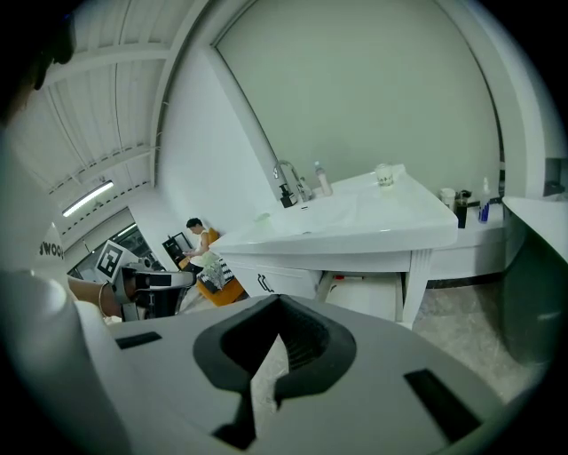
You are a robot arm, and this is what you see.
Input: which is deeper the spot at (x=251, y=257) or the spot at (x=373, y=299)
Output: The spot at (x=251, y=257)
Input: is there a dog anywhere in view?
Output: No, no dog in view.
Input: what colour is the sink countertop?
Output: The sink countertop is white.
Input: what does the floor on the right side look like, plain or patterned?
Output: It's grey with a mottled, marbled-looking pattern.
